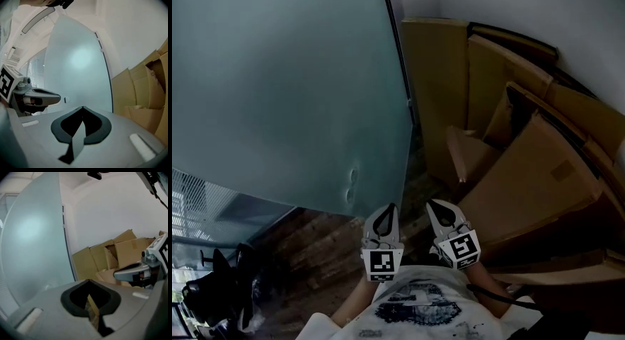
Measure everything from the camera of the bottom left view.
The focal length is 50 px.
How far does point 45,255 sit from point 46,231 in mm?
347

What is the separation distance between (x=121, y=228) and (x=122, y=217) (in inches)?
6.71

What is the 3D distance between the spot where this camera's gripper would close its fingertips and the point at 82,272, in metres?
0.578

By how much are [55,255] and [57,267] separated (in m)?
0.177

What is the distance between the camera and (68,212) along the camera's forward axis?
87.5 cm

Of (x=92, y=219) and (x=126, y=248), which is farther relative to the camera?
(x=92, y=219)

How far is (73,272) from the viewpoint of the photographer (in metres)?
0.837

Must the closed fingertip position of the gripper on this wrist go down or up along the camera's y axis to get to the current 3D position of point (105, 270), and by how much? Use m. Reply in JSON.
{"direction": "down", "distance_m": 0.084}

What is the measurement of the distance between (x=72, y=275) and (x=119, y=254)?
0.779m

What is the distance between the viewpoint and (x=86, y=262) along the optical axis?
0.634 m

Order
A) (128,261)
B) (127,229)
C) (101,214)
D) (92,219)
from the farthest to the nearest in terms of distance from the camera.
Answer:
(92,219) → (101,214) → (127,229) → (128,261)

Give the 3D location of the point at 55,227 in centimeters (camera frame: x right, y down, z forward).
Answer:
(-47.5, -46.1, 68.0)

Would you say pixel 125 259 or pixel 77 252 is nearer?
pixel 125 259

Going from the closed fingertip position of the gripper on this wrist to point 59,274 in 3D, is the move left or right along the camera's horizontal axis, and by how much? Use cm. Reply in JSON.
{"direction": "left", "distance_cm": 37.7}

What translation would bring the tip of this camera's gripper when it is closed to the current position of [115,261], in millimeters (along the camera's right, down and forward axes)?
(278, 5, 300)

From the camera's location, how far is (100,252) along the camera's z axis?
52.9cm

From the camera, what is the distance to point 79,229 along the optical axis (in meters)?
0.893

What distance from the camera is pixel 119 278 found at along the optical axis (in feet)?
0.381

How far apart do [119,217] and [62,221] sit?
951 millimetres

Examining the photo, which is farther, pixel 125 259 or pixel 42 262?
pixel 42 262

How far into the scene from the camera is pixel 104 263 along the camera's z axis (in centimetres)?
50.5

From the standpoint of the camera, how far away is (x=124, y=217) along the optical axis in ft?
1.374

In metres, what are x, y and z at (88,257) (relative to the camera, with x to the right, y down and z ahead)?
(0.056, 0.023, 0.620)

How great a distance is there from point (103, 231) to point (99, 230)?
6.9 centimetres

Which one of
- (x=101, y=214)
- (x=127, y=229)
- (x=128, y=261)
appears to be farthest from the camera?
(x=101, y=214)

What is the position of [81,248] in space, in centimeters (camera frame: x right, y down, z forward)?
(-4.7, -14.5, 91.7)

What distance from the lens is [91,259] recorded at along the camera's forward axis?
605 millimetres
